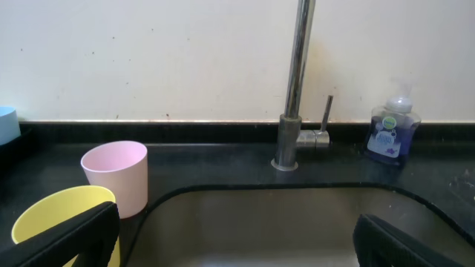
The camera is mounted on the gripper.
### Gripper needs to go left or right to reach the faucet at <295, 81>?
Right.

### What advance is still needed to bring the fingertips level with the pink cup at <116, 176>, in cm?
11.5 centimetres.

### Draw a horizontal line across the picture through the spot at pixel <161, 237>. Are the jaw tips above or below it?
Above.

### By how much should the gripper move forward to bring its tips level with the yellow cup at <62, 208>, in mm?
76 millimetres.

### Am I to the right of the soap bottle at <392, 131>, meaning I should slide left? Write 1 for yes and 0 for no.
0

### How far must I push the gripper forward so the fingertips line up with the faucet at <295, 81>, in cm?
25.8 centimetres.

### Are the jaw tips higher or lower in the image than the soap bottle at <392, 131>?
Lower.

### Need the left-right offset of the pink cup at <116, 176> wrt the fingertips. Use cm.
Left by 13.7 centimetres.

